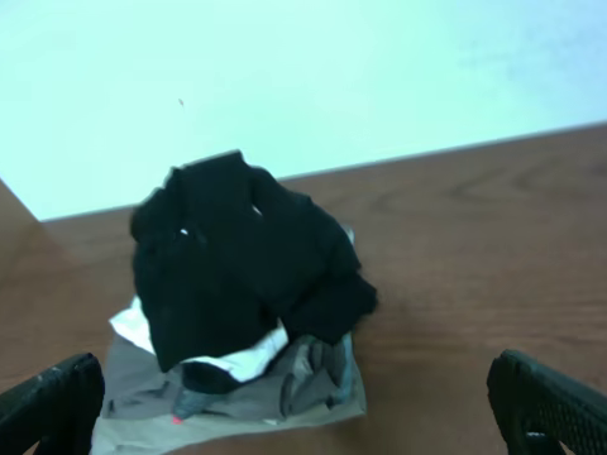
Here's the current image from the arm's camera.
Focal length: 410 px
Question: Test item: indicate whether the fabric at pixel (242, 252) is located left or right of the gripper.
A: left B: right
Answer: A

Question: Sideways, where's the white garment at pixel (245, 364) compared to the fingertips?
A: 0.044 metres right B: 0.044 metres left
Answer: B

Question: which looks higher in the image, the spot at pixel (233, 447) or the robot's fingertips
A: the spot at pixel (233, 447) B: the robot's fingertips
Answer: B

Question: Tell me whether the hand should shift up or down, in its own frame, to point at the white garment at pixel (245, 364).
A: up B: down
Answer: B

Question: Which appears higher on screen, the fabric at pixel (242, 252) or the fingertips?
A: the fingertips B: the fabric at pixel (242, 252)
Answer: B

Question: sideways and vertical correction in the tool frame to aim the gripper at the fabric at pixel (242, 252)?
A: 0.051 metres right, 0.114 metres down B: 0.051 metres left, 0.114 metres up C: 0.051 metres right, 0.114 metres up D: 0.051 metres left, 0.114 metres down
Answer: D

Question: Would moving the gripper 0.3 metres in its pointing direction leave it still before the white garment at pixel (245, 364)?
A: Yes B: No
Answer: B

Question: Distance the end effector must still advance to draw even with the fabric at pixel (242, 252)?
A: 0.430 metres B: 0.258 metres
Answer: B

